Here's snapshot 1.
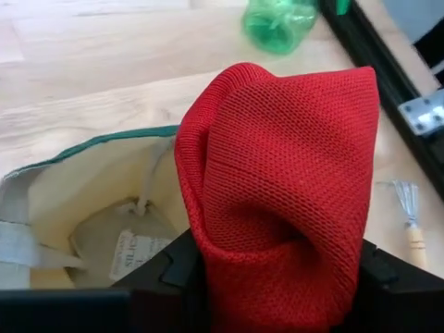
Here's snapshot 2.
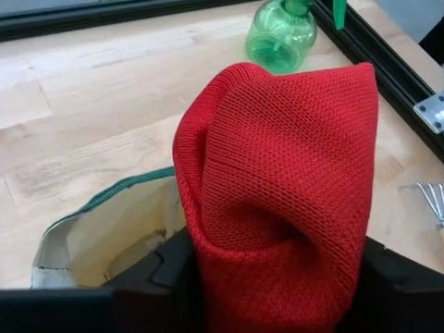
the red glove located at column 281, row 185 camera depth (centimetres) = 6.4
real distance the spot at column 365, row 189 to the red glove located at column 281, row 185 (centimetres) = 2.2
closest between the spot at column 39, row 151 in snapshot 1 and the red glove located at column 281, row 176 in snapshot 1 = red glove located at column 281, row 176 in snapshot 1
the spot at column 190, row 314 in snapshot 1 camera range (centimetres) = 6.3
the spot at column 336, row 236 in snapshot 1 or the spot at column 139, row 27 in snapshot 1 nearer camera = spot at column 336, row 236 in snapshot 1
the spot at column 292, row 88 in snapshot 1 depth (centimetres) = 7.1
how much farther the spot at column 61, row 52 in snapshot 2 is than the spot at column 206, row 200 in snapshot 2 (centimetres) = 27.1
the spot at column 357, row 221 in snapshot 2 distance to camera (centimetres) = 6.5
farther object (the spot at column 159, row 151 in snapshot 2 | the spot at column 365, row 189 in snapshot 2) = spot at column 159, row 151 in snapshot 2
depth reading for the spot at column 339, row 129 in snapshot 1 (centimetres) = 6.9
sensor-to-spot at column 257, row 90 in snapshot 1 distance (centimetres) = 7.3
